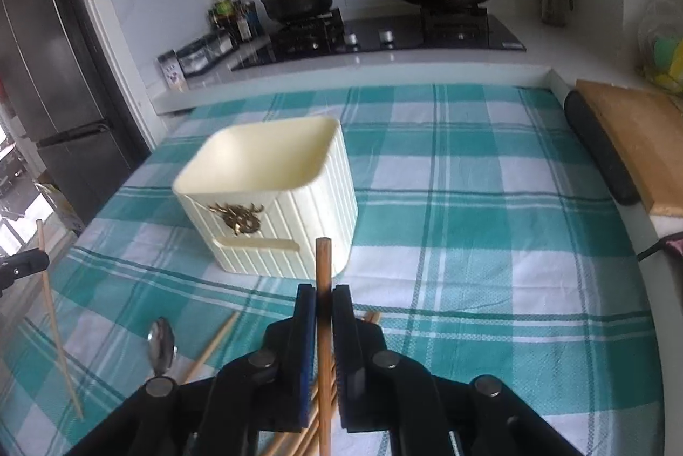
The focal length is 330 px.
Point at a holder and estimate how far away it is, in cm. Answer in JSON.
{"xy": [273, 199], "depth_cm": 27.5}
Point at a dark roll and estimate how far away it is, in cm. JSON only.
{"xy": [597, 151], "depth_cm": 33.5}
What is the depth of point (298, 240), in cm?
30.3
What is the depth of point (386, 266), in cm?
34.0
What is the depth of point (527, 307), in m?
0.260
